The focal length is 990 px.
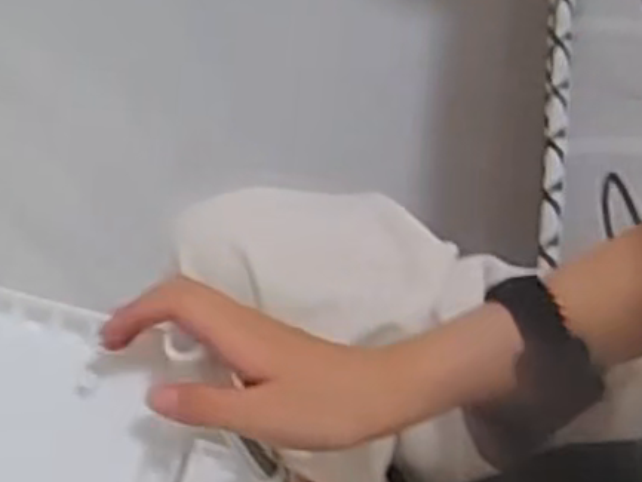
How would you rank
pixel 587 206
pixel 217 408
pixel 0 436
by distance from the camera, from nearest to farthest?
pixel 217 408, pixel 0 436, pixel 587 206

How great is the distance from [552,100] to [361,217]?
0.717 ft

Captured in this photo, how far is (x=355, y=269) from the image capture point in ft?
2.221

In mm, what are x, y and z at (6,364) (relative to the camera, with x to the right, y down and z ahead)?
(-198, 77, 628)

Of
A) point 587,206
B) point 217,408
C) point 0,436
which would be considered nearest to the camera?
point 217,408

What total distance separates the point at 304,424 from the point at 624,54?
0.523m

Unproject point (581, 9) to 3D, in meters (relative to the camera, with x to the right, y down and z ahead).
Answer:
(0.222, -0.197, 0.839)

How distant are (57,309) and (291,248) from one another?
22.7 cm

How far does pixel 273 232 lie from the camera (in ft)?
2.316

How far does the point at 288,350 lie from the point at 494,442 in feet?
0.441

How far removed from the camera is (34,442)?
0.634m

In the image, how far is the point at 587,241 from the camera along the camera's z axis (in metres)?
0.749

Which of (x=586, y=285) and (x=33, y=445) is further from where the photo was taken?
(x=33, y=445)

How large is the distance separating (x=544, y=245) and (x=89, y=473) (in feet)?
1.222

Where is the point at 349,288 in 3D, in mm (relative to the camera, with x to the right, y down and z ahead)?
(19, 32, 662)

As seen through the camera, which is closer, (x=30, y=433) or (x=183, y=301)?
(x=183, y=301)

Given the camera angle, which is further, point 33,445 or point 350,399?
point 33,445

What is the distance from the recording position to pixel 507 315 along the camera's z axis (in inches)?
18.14

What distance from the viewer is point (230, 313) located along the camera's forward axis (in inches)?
17.81

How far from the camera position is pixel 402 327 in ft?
2.064

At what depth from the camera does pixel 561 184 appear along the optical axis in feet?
2.559

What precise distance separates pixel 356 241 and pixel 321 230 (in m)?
0.028

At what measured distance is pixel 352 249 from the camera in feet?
2.270
